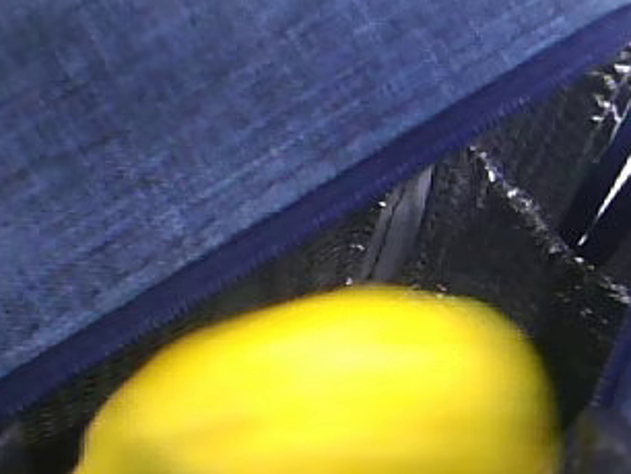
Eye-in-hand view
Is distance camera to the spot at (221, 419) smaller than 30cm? yep
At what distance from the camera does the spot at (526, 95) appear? The depth is 14.2cm.
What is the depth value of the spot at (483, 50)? Its depth is about 14.1cm.
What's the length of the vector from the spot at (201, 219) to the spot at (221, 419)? I'd say 2.6cm.
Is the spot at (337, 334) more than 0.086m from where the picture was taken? yep
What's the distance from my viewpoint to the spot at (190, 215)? 13.2cm or so.
